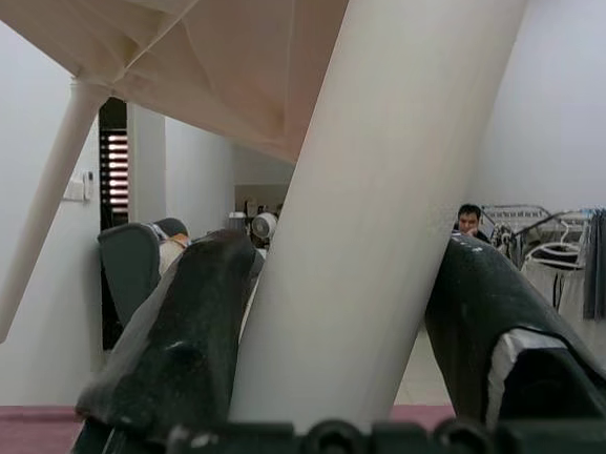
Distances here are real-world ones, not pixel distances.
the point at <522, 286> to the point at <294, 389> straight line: 0.041 metres
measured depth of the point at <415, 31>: 0.070 metres
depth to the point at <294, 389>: 0.074 metres
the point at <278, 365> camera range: 0.075 metres
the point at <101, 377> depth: 0.065 metres
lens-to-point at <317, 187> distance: 0.075 metres
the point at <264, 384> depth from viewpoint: 0.076 metres
